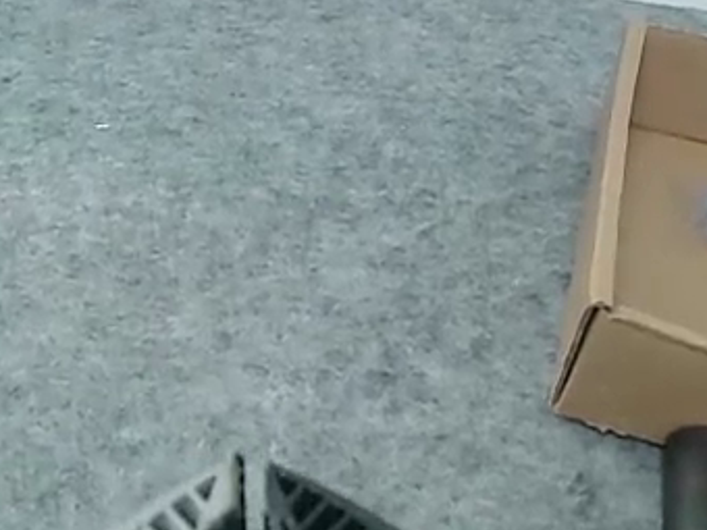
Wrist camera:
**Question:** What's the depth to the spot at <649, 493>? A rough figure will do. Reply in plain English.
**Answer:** Close to 230 mm.

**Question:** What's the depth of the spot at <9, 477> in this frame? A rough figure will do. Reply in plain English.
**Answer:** The spot at <9, 477> sits about 204 mm away.

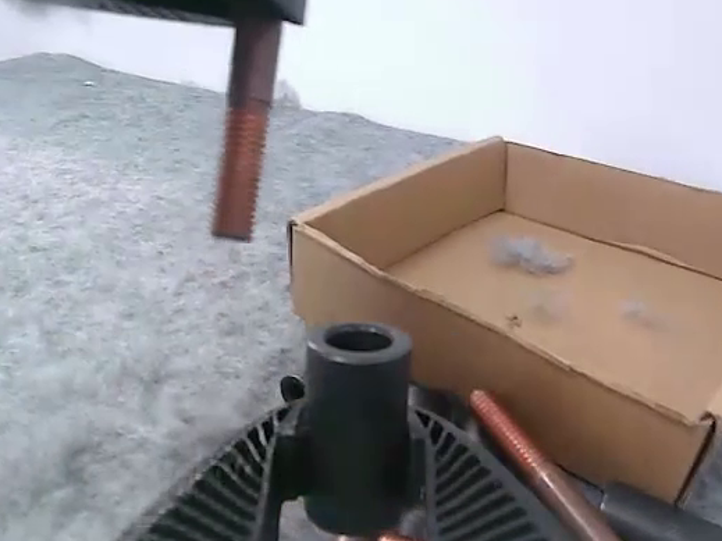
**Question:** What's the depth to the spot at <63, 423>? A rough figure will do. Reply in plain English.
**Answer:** Close to 206 mm.

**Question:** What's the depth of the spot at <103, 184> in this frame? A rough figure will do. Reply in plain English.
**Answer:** The spot at <103, 184> sits about 358 mm away.

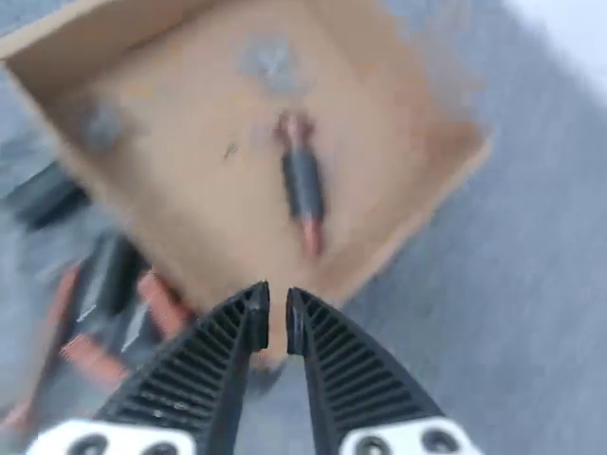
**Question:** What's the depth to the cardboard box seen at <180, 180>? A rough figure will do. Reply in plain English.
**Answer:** Close to 217 mm.

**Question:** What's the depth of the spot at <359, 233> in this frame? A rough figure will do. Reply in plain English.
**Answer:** The spot at <359, 233> sits about 234 mm away.

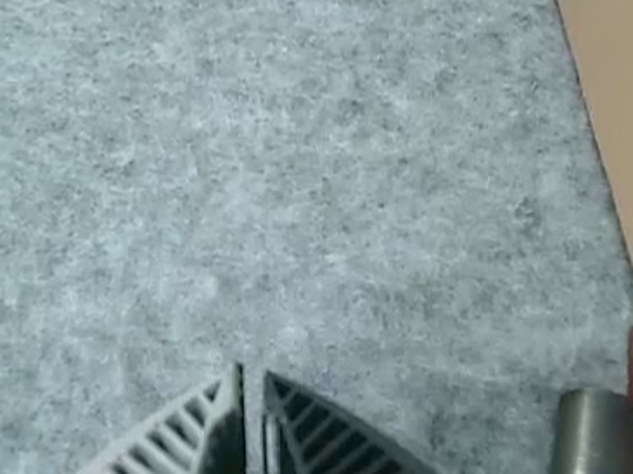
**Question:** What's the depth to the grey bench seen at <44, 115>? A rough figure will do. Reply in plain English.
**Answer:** Close to 202 mm.

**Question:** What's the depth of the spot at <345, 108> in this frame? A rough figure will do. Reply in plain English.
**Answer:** The spot at <345, 108> sits about 218 mm away.

